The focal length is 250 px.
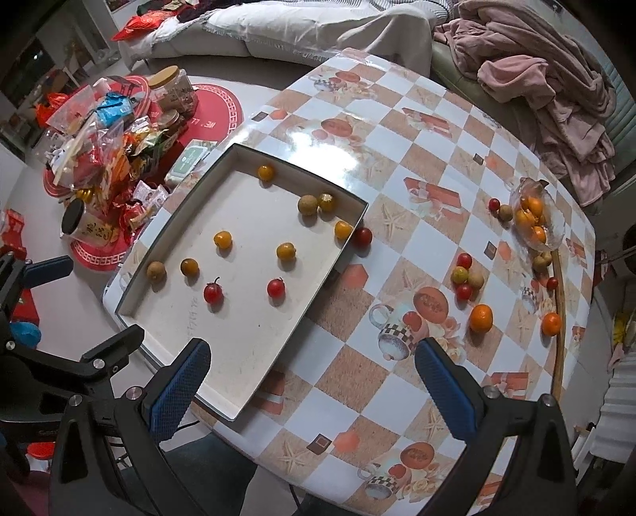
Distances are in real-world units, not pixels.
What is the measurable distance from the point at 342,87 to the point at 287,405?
536 millimetres

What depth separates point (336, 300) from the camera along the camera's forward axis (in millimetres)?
284

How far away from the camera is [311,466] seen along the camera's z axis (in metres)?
0.230

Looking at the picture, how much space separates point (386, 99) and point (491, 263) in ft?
1.135

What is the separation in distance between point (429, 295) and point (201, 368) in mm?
270

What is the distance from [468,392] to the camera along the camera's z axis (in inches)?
2.63

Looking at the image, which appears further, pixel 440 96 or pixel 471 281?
pixel 440 96

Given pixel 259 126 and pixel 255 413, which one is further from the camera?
pixel 259 126

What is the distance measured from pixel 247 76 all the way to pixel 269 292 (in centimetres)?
157.3

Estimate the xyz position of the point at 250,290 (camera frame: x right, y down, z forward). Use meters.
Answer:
(-0.073, 0.023, 0.282)

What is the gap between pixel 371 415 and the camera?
0.250 meters

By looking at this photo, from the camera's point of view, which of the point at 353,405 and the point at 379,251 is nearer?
the point at 353,405

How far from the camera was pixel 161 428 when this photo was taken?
0.061 m

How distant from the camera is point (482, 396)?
0.208 feet

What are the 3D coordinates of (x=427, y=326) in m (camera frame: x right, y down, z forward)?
(0.143, 0.069, 0.273)

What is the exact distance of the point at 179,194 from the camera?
0.325 m

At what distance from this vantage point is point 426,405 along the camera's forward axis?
0.249m

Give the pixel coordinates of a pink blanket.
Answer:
[556,79]

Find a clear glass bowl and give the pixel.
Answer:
(556, 232)
